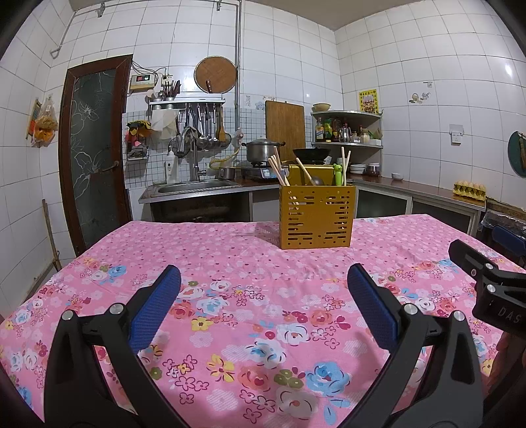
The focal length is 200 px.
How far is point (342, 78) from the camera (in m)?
2.000
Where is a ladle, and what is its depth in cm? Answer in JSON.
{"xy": [313, 179], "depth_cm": 44.2}
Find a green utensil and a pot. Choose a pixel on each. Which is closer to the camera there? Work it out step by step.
Green utensil: pixel (338, 173), depth: about 43.9 cm
Pot: pixel (263, 150), depth: about 138.4 cm
Compare the depths: 43.9 < 138.4
Closer to the camera: green utensil
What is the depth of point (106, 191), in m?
1.267
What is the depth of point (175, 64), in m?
1.237
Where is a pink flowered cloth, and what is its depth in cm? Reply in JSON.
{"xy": [230, 263], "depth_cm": 35.2}
